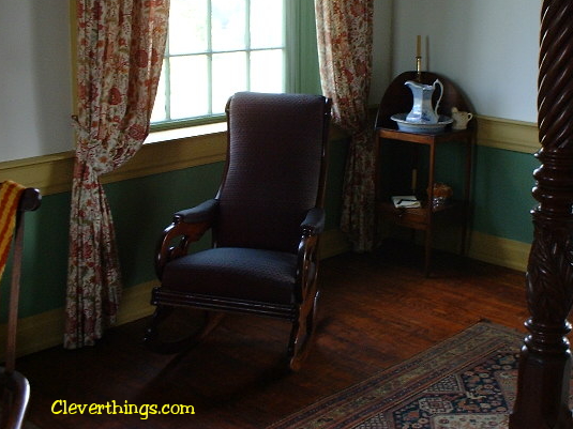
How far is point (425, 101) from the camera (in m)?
4.840
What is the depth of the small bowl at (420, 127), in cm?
481.2
